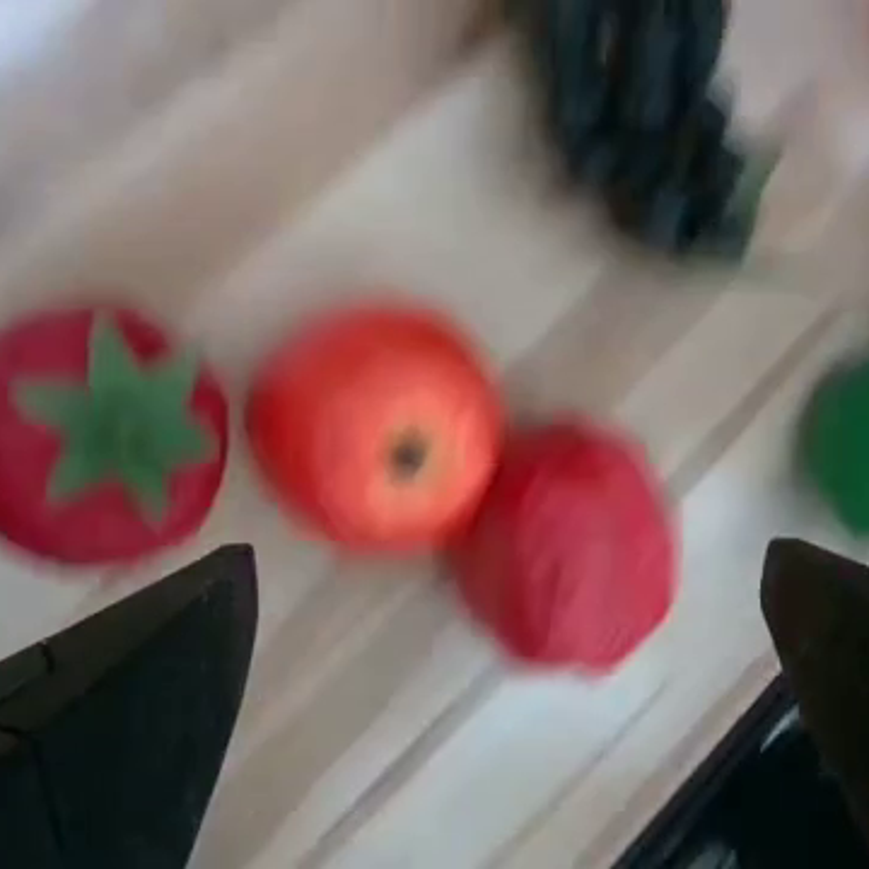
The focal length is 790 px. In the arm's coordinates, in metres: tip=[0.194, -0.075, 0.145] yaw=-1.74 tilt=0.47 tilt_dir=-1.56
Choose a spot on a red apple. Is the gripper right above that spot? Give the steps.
Red apple: at (377, 428)
Spot straight below the gripper: (283, 412)
Offset right in the picture ≈ 0.020 m
Offset up in the picture ≈ -0.003 m
Picture right, in the arm's axes = (cos(yaw), sin(yaw)) = (cos(-1.74), sin(-1.74)) = (-0.168, -0.986)
Picture up, in the arm's axes = (-sin(yaw), cos(yaw)) = (0.986, -0.168)
Move = offset right × picture right + offset up × picture up = 0.020 × (-0.168, -0.986) + (-0.003) × (0.986, -0.168) = (-0.006, -0.019) m
New position = tip + move = (0.194, -0.075) + (-0.006, -0.019) = (0.188, -0.094) m
Distance to move = √((-0.006)² + (-0.019)²) = 0.01992 m
Lined up (within 0.02 m)? 0.01992 < 0.02, so yes
